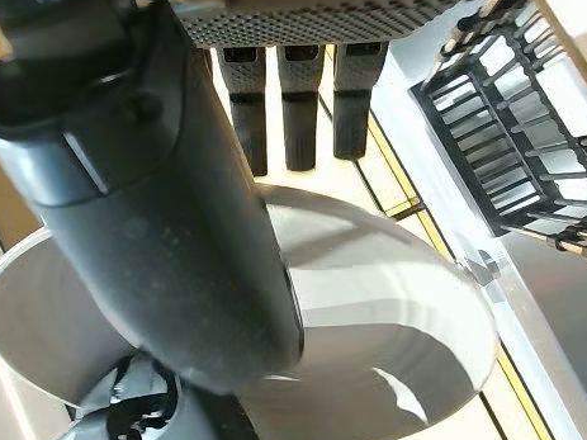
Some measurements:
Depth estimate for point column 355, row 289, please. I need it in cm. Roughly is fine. 16 cm.
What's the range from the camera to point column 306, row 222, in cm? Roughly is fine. 13 cm.
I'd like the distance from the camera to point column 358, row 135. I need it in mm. 152 mm.
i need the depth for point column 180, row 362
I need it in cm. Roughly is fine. 8 cm.
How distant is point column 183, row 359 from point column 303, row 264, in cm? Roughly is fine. 8 cm.
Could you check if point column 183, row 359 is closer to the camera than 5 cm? No.
